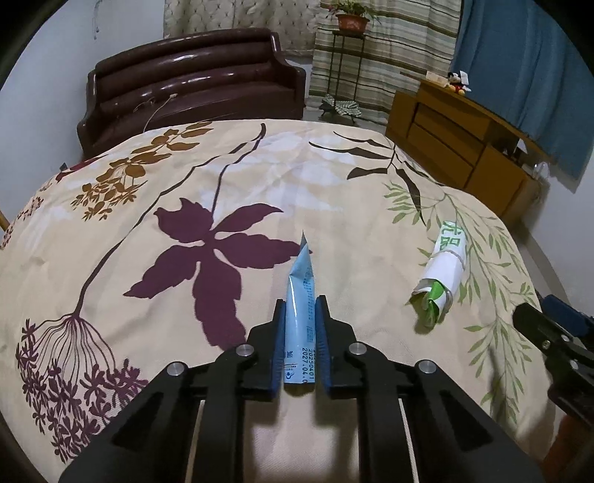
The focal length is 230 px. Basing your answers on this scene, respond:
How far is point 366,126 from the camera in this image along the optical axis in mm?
1959

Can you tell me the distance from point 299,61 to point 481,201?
7.193 feet

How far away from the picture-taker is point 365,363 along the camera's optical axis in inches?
2.74

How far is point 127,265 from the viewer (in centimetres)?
13.3

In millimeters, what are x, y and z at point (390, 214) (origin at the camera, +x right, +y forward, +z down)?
(80, 190, -31)

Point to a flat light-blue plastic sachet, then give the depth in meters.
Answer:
[302, 323], 0.106 meters

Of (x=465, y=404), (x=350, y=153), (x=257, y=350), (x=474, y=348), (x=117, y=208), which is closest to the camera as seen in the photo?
(x=465, y=404)

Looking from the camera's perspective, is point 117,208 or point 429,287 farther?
point 117,208

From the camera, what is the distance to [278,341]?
9.0 cm

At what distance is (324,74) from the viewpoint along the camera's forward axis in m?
1.810

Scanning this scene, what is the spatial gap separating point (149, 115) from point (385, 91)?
212.9cm

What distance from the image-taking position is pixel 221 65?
1532 millimetres

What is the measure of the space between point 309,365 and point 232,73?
230.4 centimetres

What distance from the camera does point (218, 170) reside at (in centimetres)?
20.7

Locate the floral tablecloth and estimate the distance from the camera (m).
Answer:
(260, 178), 0.203 m

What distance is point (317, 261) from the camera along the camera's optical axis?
0.152 m

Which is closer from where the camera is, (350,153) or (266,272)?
(266,272)

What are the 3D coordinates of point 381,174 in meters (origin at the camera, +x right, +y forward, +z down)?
(0.093, 0.240, -0.086)

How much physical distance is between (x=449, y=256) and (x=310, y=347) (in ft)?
0.359
